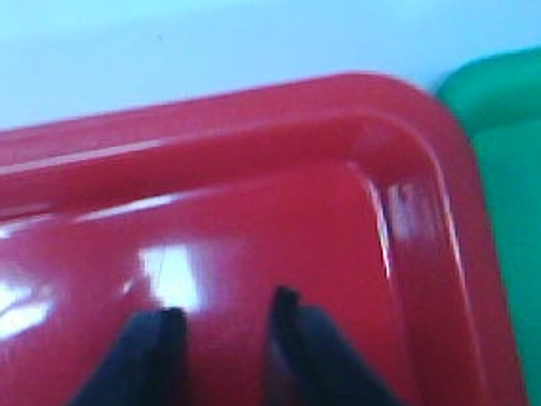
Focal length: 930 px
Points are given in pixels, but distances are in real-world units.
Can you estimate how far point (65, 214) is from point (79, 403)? 19.5 centimetres.
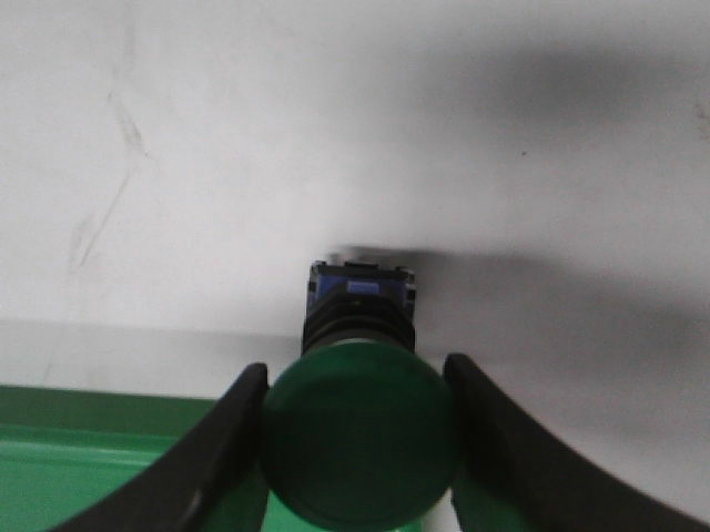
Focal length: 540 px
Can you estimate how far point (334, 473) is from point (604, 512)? 5.3 centimetres.
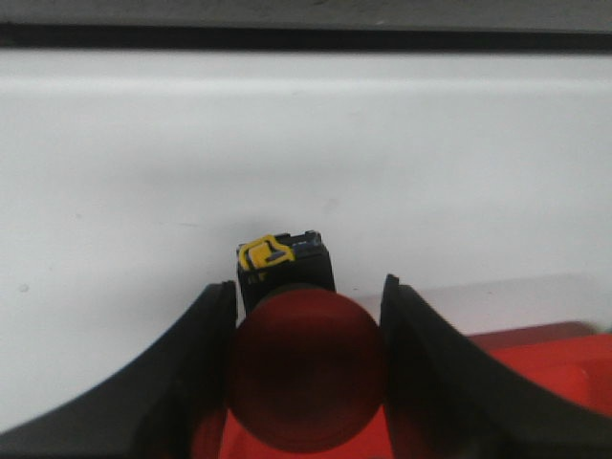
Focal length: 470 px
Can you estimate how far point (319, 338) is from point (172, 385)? 3.6 centimetres.
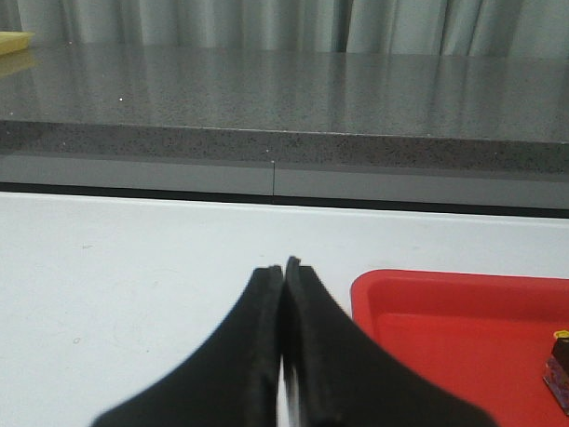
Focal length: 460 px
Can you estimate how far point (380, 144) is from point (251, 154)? 15.1 centimetres.
